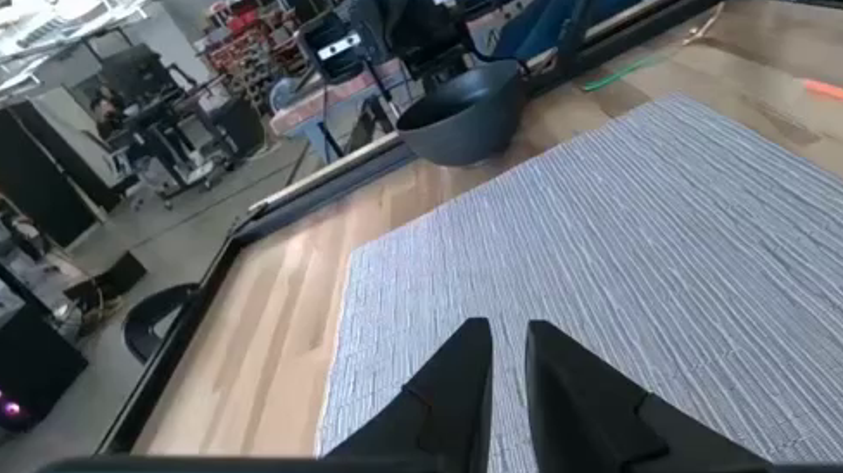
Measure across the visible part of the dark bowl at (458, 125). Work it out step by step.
Real size ≈ 13.7 cm
Edge pixels: (409, 146), (523, 93)
Size in the image = √((523 − 409)² + (146 − 93)²) = 126 px
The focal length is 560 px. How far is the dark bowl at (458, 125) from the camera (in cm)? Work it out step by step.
Depth = focal length × real size / size in the image = 560 × 13.7 / 126 = 60.9 cm
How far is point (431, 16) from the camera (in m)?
0.514
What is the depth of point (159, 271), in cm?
350.6
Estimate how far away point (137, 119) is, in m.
4.322
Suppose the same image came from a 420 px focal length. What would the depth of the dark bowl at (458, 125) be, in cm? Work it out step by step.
Depth = focal length × real size / size in the image = 420 × 13.7 / 126 = 45.7 cm
